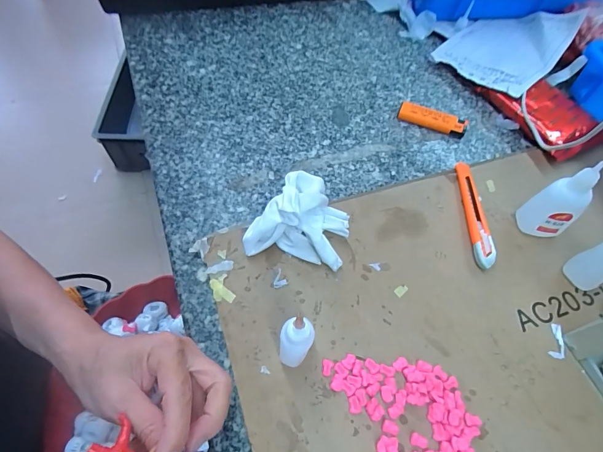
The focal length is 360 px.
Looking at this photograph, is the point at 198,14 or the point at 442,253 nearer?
the point at 442,253

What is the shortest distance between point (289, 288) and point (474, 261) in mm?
175

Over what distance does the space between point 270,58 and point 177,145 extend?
7.45 inches

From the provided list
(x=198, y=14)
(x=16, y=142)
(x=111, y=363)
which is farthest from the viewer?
(x=16, y=142)

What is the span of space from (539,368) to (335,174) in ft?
0.84

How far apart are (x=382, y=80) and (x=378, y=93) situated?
26 millimetres

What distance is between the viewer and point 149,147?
1.334 feet

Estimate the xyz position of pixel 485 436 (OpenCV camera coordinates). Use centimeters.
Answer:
(13.8, 15.8, 27.1)

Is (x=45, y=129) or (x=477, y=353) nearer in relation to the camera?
(x=477, y=353)

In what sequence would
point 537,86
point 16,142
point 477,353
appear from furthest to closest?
point 16,142, point 537,86, point 477,353

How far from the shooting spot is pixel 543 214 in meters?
0.34

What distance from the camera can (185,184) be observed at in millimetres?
384

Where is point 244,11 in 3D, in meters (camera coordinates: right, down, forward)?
(-0.085, -0.319, 0.541)

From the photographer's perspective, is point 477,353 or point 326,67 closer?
point 477,353

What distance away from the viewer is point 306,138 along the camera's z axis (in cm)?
42.5

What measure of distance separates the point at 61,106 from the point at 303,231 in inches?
73.92

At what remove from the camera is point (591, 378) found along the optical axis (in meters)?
0.29

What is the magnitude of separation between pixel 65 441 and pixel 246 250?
0.25 meters

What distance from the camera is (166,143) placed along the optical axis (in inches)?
16.13

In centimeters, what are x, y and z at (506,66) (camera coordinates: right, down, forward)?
(26.7, -20.7, 47.1)

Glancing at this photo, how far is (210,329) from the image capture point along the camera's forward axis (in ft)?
1.02

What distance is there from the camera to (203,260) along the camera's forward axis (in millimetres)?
336

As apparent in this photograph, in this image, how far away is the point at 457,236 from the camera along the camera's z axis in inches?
13.89
